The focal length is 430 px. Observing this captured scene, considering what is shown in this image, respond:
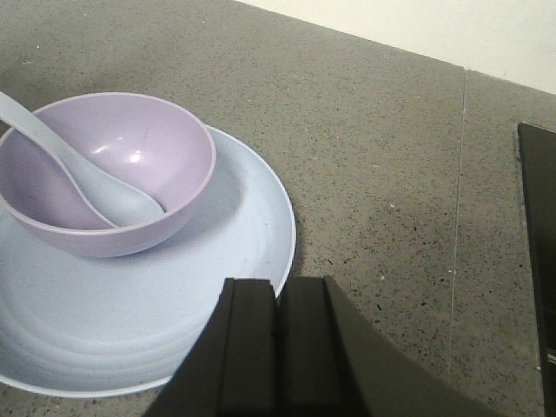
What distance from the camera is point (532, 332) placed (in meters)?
0.30

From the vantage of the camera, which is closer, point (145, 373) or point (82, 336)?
point (145, 373)

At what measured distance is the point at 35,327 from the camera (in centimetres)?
25.1

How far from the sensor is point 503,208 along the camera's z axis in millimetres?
390

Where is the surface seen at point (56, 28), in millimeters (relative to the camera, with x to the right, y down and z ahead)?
(-249, -189, 491)

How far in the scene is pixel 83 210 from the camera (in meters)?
0.30

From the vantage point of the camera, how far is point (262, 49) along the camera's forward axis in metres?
0.53

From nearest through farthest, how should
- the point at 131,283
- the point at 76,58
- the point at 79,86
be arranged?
the point at 131,283 → the point at 79,86 → the point at 76,58

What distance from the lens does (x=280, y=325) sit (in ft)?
0.30

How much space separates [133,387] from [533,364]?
25.4 centimetres

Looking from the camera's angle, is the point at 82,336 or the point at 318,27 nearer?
the point at 82,336

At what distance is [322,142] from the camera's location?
0.42 meters

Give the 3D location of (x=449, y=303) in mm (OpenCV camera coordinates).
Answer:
(124, 78, 310)

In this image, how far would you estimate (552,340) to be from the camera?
11.75 inches

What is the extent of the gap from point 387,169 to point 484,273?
4.80 inches

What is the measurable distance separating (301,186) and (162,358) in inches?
7.16

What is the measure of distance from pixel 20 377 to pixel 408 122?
1.312ft

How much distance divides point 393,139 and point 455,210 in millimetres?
99

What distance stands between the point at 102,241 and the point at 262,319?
174mm

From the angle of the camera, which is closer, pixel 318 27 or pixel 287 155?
pixel 287 155

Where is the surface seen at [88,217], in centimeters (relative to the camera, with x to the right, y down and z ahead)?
(-13.1, 1.6, 30.1)

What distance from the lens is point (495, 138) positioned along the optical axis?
1.524 feet

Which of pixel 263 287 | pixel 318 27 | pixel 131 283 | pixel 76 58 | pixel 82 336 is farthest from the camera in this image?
pixel 318 27
